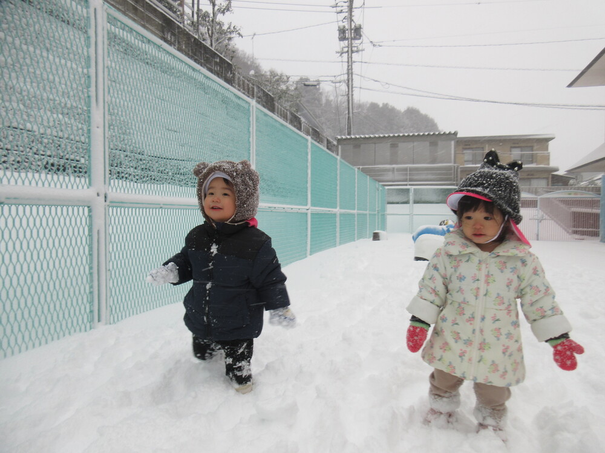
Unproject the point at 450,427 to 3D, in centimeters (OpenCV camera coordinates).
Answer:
(64, 88, 150)

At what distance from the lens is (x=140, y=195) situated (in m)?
2.64

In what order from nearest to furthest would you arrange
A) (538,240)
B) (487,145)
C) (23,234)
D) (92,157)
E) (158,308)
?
(23,234), (92,157), (158,308), (538,240), (487,145)

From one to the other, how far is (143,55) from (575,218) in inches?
616

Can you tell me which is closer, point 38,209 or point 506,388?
point 506,388

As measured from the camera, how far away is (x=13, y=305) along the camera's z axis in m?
1.92

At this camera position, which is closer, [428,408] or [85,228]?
[428,408]

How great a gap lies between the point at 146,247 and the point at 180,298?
707 millimetres

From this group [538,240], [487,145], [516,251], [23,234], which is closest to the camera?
[516,251]

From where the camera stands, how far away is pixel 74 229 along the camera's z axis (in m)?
2.19

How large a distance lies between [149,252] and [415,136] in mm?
26730

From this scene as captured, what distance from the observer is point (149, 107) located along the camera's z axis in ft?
8.89

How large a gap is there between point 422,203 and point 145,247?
17229 millimetres

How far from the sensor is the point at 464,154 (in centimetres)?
2975

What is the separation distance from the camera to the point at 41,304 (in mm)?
2035

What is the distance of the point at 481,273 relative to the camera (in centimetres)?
150

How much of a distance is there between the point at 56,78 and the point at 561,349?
2916 millimetres

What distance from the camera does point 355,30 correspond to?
25.3 metres

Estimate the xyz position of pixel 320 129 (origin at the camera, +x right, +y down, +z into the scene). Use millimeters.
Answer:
(1882, -9901, 35156)

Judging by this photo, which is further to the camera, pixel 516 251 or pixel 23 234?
pixel 23 234

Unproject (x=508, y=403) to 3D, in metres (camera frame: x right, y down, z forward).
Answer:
(1.00, 0.87, 1.68)

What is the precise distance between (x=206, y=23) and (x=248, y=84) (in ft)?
27.7

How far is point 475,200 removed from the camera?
1.55 meters
